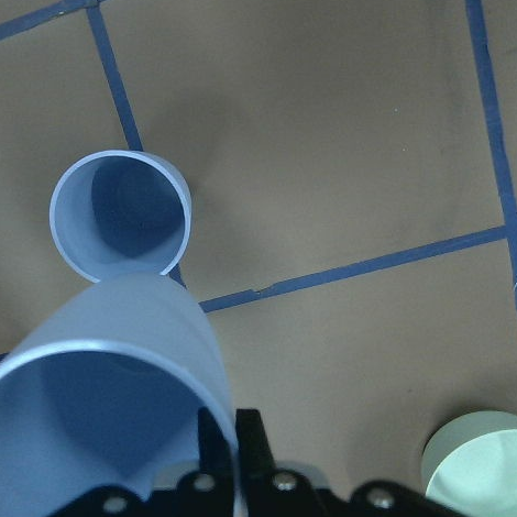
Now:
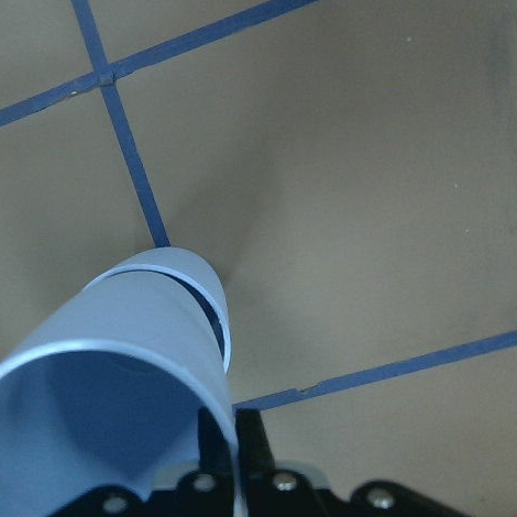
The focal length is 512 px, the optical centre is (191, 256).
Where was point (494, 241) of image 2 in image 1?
[427, 160]
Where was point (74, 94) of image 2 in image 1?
[61, 13]
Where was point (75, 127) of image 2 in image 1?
[61, 45]
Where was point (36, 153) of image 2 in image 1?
[26, 69]
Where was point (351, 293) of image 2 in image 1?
[303, 204]
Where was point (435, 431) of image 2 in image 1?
[370, 329]
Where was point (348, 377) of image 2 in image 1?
[297, 280]
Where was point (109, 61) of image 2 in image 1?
out of view
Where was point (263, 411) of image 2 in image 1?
[223, 310]
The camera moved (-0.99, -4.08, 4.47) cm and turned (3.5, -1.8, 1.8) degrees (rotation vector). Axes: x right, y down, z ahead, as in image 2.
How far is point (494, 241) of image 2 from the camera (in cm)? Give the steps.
In image 1: (427, 160)
Lens distortion: small
With the camera's turn undone = (427, 160) rotated by (-3.5, 1.8, -1.8) degrees = (442, 183)
Parallax in y = 183 − 241 = -58 px
Pixels from centre = 183 − 256 = -73 px
Depth = (focal length × move down − pixels from centre × move ahead) / parallax = (512 × (-4.08) − (-73) × 4.47) / (-58) = (-2088.96 − (-326.31)) / (-58) = -1762.65 / (-58) = 30.4 cm
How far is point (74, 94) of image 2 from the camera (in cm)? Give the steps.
In image 1: (61, 13)
Lens distortion: small
With the camera's turn undone = (61, 13) rotated by (-3.5, 1.8, -1.8) degrees = (74, 56)
Parallax in y = 56 − 94 = -38 px
Pixels from centre = 56 − 256 = -200 px
Depth = (focal length × move down − pixels from centre × move ahead) / parallax = (512 × (-4.08) − (-200) × 4.47) / (-38) = (-2088.96 − (-894)) / (-38) = -1194.96 / (-38) = 31.4 cm
